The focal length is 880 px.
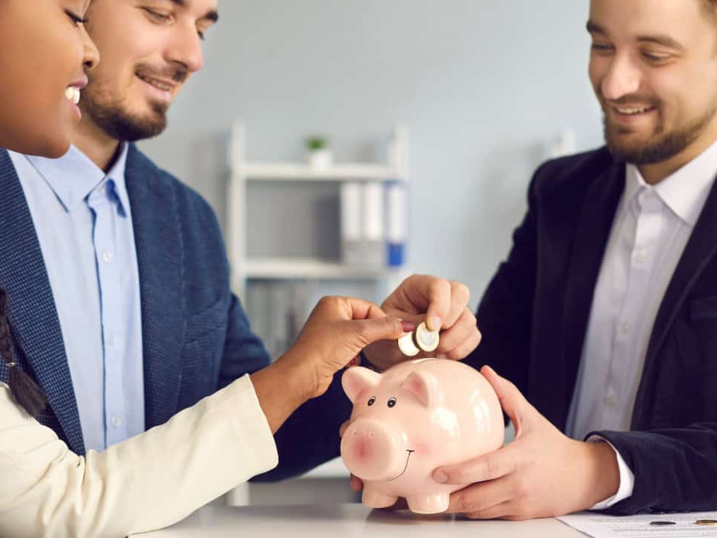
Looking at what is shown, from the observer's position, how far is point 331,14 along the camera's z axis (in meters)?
4.31

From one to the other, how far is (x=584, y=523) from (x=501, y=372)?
2.17 ft

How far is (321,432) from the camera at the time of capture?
1570 millimetres

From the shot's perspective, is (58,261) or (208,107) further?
(208,107)

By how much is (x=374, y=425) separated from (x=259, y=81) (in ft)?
11.3

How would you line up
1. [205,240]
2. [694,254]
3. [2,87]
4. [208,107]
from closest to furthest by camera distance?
[2,87] < [694,254] < [205,240] < [208,107]

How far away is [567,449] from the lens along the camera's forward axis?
116 cm

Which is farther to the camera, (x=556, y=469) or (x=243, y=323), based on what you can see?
(x=243, y=323)

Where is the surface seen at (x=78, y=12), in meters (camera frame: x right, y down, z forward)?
(-0.32, -0.30, 1.00)

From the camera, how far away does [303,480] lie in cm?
405

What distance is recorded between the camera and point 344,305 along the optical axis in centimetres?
129

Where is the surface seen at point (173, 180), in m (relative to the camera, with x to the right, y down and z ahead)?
(-0.38, -0.18, 1.81)

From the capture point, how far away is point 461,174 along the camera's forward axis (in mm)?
4380

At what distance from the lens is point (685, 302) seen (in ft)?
4.76

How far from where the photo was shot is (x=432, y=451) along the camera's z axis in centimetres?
109

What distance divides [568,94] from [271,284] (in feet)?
5.80

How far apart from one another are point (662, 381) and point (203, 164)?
317 centimetres

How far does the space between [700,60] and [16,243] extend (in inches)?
48.0

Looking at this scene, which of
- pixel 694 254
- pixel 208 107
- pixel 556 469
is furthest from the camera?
pixel 208 107

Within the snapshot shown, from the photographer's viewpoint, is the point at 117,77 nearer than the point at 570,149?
Yes

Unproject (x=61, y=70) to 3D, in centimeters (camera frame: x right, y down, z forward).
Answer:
(-34, -22, 98)

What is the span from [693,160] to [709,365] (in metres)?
0.41

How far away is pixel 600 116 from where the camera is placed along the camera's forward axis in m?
4.32
